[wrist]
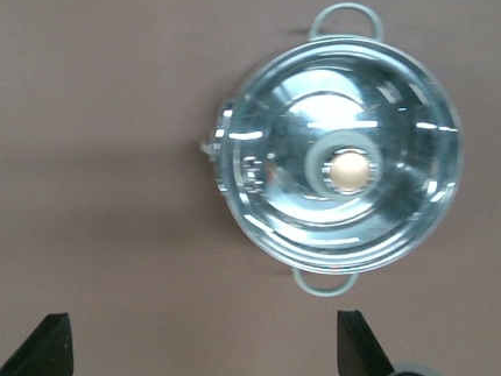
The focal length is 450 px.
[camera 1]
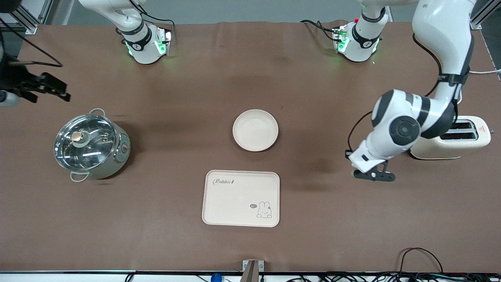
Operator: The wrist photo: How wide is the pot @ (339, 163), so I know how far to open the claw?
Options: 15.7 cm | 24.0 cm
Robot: 24.0 cm
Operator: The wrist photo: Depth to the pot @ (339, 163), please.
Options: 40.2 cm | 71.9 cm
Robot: 40.2 cm
